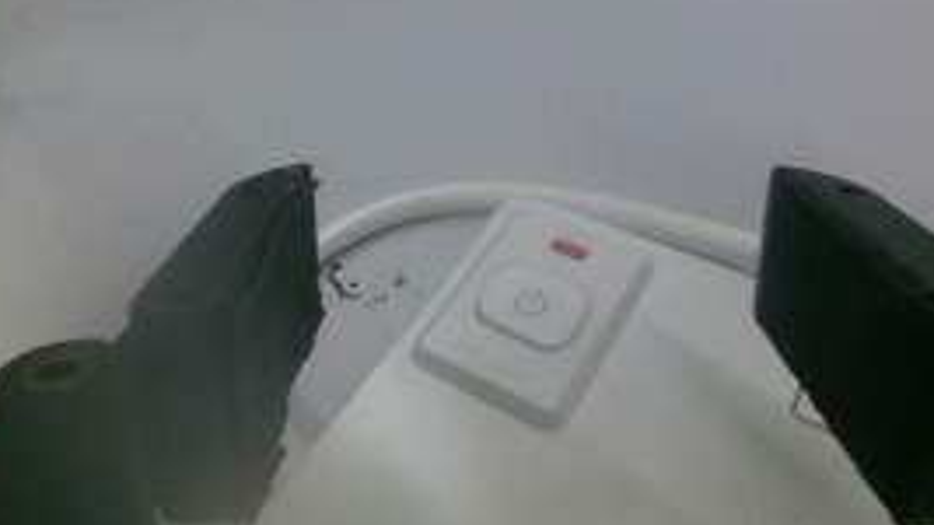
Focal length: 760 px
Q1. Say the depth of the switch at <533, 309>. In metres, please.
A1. About 0.131 metres

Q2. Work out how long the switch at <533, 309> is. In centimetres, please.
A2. About 1.9 centimetres

